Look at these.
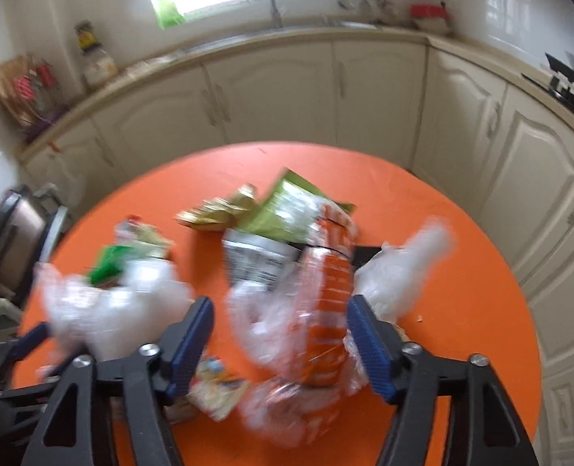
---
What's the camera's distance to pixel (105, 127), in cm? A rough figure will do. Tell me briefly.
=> About 63 cm from the camera.
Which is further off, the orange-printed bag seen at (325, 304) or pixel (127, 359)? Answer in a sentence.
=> The orange-printed bag seen at (325, 304) is the more distant one.
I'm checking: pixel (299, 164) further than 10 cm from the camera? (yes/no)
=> Yes.
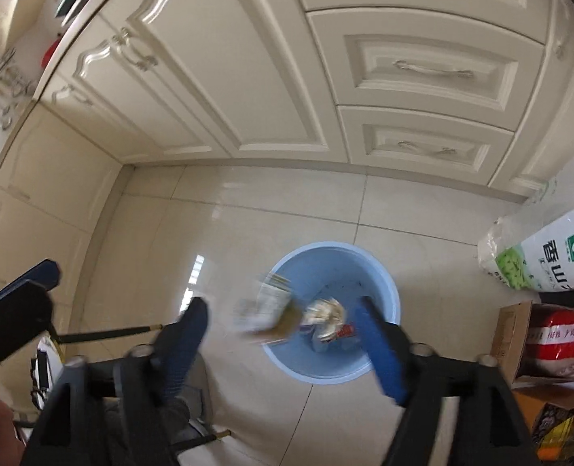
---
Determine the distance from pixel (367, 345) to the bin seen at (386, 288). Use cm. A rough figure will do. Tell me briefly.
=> roughly 31 cm
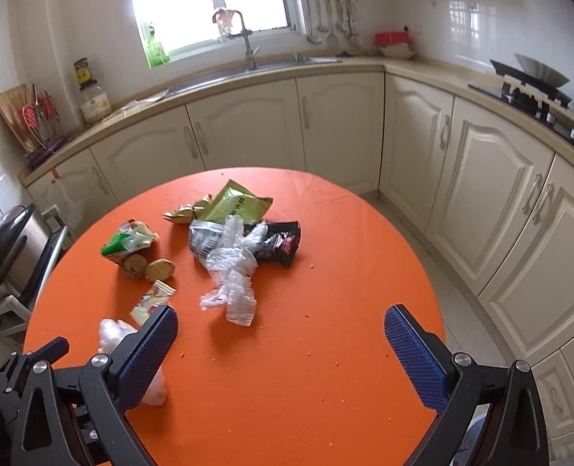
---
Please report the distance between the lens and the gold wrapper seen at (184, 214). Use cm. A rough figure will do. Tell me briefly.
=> 31 cm or so.
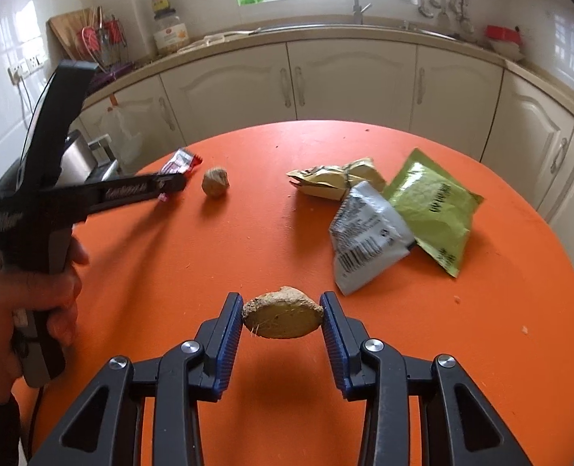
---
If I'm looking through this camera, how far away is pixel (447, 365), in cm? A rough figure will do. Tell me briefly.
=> Approximately 6 cm.
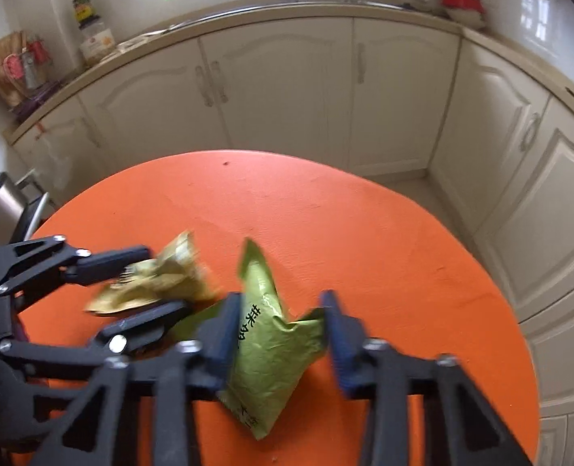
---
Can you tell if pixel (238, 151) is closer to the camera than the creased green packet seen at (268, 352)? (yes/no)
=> No.
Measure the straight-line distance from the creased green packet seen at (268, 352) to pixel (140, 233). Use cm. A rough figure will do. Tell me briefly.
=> Just about 14 cm.
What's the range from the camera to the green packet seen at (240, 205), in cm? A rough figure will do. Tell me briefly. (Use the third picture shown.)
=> Somewhere near 30 cm.
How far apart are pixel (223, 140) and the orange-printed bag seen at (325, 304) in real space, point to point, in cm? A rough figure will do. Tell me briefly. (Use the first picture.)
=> Around 82 cm, point to point.
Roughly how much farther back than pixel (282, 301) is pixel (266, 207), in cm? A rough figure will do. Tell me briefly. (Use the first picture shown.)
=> I'd say 6 cm.
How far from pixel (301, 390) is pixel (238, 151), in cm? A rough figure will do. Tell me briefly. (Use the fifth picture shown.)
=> That's roughly 18 cm.
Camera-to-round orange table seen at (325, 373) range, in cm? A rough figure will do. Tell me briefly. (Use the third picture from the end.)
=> It's roughly 17 cm from the lens.
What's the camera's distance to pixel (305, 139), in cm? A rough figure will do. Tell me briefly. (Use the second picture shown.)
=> That's 62 cm.
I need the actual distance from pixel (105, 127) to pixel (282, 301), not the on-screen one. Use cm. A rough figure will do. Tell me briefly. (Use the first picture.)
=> Approximately 88 cm.
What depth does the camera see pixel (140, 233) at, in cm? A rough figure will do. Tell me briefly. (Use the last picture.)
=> It's roughly 17 cm from the lens.
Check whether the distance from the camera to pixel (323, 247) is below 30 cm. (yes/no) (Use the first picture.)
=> Yes.
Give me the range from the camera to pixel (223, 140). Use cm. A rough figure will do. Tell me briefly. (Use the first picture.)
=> It's roughly 82 cm from the lens.
